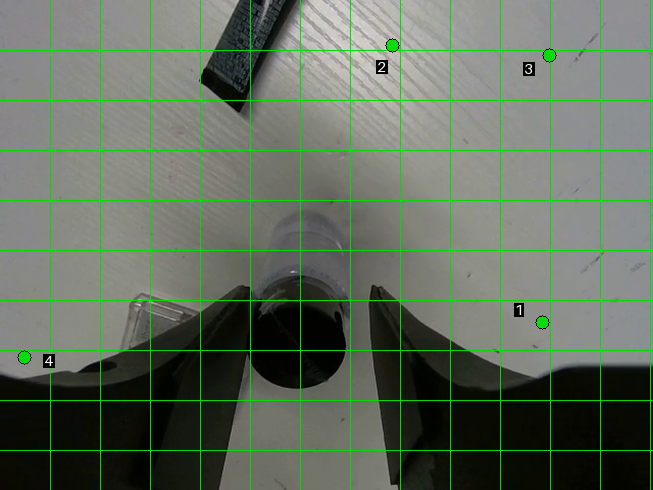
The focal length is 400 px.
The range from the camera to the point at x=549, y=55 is 6.7 inches.
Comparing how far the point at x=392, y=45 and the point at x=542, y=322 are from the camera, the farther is the point at x=542, y=322.
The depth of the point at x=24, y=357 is 8.6 inches.
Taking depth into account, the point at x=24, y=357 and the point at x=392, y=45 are 9.8 inches apart.
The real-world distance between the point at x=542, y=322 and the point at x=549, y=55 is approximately 5.3 inches.
